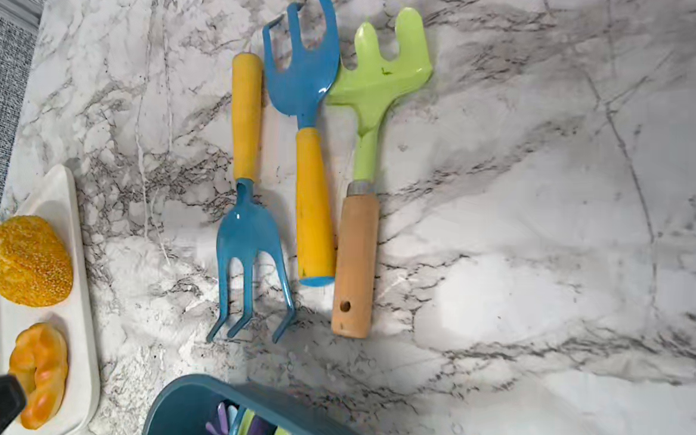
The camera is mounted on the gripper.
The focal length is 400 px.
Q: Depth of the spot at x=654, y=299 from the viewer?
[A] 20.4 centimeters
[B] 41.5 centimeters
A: [A]
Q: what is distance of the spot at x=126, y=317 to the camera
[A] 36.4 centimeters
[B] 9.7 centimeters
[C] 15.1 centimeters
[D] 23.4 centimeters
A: [A]
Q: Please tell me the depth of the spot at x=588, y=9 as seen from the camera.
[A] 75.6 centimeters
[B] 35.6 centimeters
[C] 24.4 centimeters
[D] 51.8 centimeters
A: [C]
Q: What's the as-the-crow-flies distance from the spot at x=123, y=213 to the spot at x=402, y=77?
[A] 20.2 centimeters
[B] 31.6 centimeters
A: [B]
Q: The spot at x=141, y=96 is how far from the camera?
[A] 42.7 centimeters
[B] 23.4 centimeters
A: [A]
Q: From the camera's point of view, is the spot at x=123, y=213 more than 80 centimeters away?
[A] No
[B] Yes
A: [A]
